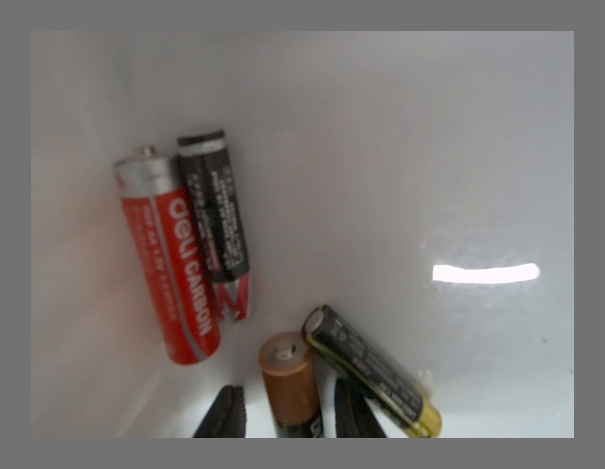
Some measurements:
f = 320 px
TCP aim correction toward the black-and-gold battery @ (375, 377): right: 2.1 cm and up: 1.9 cm
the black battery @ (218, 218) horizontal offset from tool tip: left: 1.6 cm
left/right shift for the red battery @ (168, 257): left: 2.8 cm
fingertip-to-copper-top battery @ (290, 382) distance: 2.1 cm
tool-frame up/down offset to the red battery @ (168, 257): up: 4.8 cm
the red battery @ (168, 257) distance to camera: 7.2 cm
